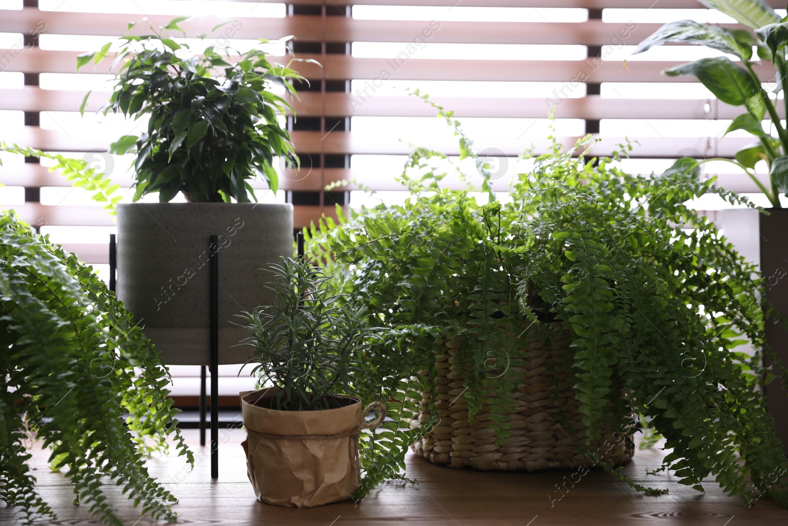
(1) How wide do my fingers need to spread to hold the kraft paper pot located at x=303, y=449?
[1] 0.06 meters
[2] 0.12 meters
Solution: [2] 0.12 meters
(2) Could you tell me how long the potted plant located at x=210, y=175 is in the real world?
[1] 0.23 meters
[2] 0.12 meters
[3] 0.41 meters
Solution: [3] 0.41 meters
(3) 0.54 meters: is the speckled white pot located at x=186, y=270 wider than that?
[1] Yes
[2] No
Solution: [2] No
